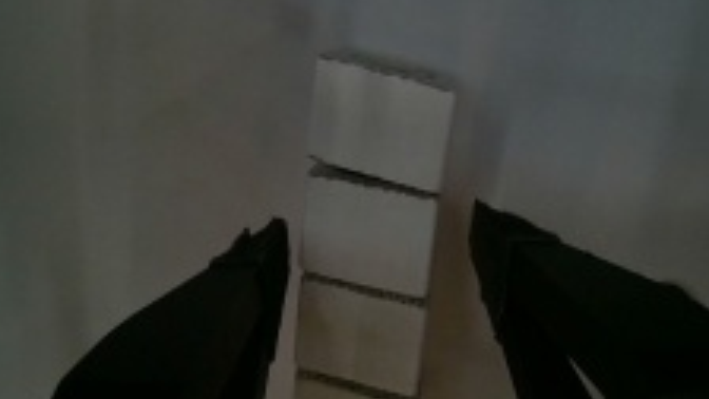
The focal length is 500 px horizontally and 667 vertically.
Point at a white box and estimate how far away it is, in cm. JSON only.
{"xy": [394, 125], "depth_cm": 13.3}
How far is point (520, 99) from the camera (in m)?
0.151
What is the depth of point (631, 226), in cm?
15.1
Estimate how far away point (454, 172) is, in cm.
15.9
